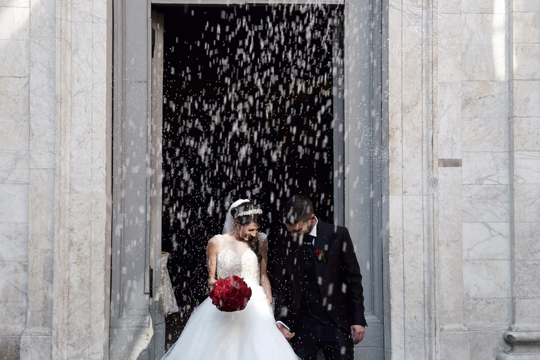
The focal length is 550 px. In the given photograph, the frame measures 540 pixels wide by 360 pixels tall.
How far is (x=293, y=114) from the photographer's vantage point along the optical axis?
11280mm

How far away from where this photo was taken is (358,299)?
15.0 ft

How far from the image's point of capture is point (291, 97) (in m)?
11.1

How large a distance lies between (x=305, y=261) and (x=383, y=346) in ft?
5.18

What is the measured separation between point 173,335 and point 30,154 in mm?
2624

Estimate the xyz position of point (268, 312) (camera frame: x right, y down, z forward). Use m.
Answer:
(-0.01, 1.16, 4.81)

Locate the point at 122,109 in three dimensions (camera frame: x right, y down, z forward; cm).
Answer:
(-151, -72, 561)

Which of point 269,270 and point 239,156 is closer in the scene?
point 269,270

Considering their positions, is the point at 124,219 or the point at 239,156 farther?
the point at 239,156

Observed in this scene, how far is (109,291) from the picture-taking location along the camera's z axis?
543 cm

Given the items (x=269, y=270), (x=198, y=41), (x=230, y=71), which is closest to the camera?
(x=269, y=270)

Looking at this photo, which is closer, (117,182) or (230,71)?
(117,182)

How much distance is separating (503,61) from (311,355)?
336cm

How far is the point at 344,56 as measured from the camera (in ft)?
18.7

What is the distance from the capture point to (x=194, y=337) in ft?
15.1

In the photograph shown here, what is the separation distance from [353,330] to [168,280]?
2.30 metres

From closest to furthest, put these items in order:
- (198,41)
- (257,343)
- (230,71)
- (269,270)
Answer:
(257,343) → (269,270) → (198,41) → (230,71)

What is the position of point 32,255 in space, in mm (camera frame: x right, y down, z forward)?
(-2233, 709, 5150)

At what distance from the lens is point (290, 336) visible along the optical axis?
4.63 metres

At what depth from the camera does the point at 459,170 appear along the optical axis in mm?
5306

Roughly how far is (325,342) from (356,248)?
1300 millimetres

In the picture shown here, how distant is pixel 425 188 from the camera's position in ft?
17.4

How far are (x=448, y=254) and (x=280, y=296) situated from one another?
176cm
